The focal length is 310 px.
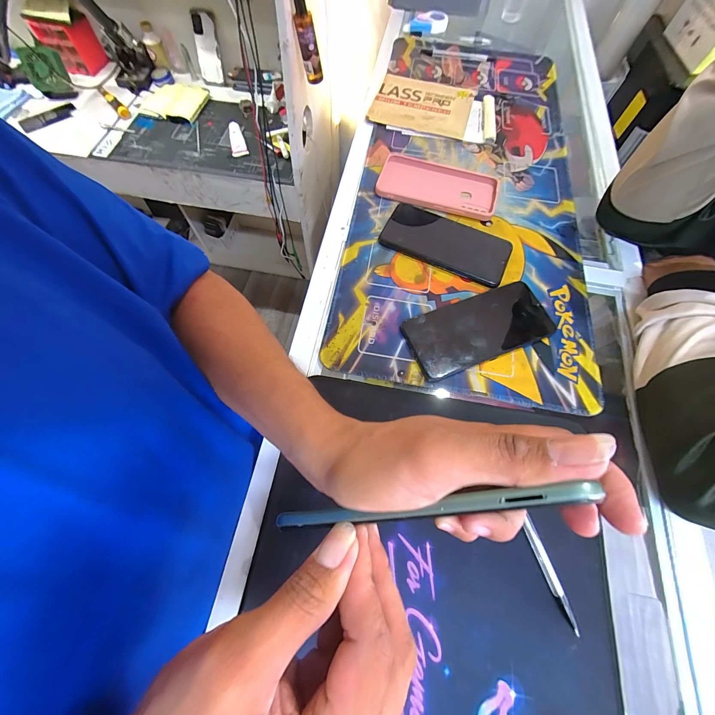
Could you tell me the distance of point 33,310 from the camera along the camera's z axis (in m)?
0.144

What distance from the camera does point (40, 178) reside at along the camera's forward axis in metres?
0.175

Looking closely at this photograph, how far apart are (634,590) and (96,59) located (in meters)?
2.431

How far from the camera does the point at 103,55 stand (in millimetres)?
889

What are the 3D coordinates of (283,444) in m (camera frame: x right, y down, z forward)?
(-0.048, 0.056, 0.200)

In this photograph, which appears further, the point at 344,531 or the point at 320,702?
the point at 344,531

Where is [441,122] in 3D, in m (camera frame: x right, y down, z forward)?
(0.130, -0.364, 0.475)

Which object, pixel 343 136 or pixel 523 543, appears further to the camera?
pixel 343 136

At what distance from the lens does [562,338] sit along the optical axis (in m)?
0.345

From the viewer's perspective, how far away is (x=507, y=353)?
33.2cm

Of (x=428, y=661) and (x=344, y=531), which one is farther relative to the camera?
(x=428, y=661)

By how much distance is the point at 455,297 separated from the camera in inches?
14.29

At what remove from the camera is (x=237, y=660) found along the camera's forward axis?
109mm

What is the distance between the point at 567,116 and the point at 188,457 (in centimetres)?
113.1

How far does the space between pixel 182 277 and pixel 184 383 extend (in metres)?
0.093

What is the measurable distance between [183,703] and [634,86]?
4.055 feet

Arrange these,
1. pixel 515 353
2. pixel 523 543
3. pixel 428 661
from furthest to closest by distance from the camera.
pixel 515 353
pixel 523 543
pixel 428 661

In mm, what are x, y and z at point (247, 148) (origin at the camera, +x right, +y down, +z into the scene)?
(-301, -571, 841)

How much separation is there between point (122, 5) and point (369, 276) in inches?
44.54

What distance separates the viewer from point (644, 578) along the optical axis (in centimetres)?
108.1

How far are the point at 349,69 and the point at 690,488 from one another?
3.888 ft

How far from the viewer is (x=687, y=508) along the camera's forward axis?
0.832 feet

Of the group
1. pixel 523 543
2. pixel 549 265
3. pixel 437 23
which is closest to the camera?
pixel 523 543
